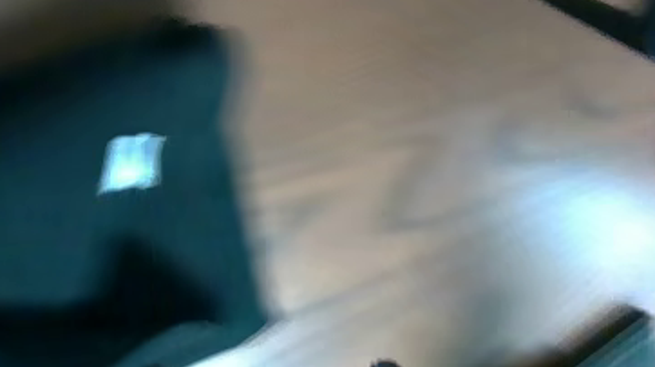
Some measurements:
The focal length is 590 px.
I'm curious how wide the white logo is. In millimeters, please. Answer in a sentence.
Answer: A gripper closing on the white logo needs an opening of about 25 millimeters.
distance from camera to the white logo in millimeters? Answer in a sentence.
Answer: Seen from the camera, the white logo lies at a depth of 270 millimeters.
